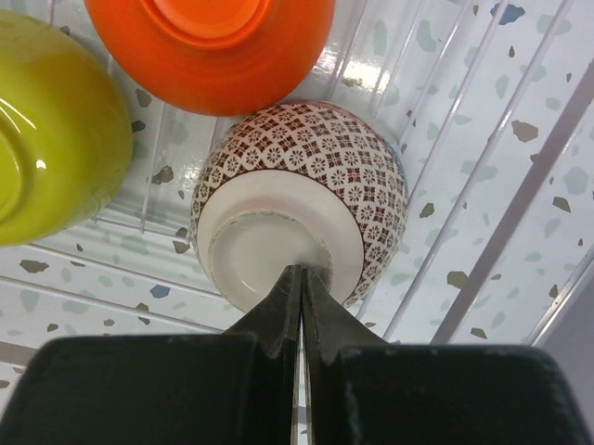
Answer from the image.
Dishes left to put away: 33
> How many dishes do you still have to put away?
I have 33 dishes left to put away.
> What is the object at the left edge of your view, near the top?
A yellow-green bowl
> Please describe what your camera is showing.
A dark gripper points at upside-down bowls on a white wire rack, over a white surface with a speckled stone-like pattern.
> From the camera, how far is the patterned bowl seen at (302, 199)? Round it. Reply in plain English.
The camera is separated from the patterned bowl seen at (302, 199) by 0.14 m.
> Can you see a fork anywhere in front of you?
No, I don't see a fork.
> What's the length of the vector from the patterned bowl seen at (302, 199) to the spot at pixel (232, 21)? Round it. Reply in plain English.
Taking depth into account, the patterned bowl seen at (302, 199) and the spot at pixel (232, 21) are 0.07 m apart.
